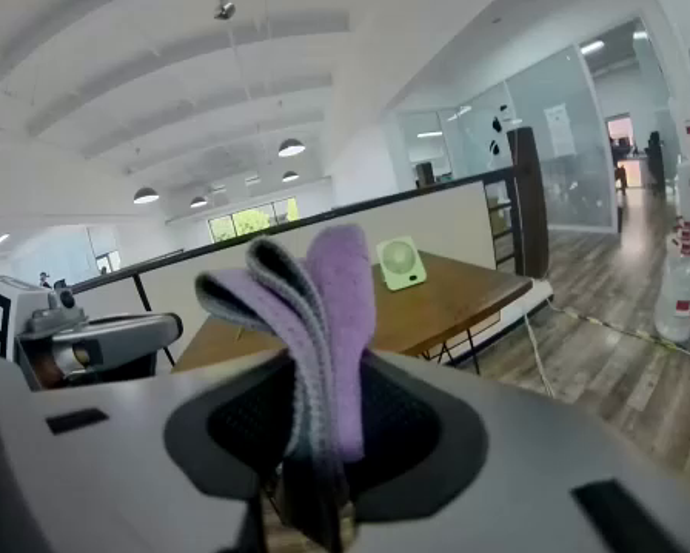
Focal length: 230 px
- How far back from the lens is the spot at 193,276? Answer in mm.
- roughly 877 millimeters
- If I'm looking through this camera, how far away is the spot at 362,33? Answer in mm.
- roughly 2124 millimeters
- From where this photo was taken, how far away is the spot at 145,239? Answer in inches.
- roughly 186.3 inches
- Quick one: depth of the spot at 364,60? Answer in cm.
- roughly 242.2 centimeters
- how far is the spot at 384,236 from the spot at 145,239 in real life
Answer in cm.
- roughly 645.1 centimeters
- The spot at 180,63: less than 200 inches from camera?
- yes
